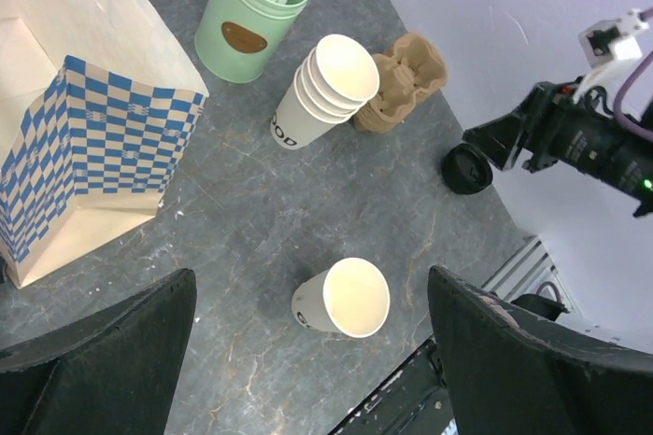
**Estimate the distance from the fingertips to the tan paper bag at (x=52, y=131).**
7.6in

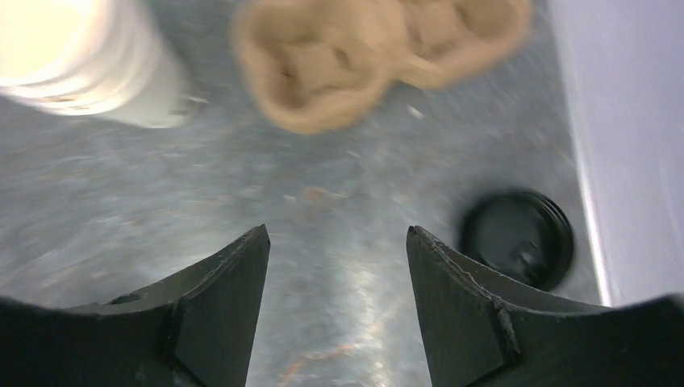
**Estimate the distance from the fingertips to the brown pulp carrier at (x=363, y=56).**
6.7in

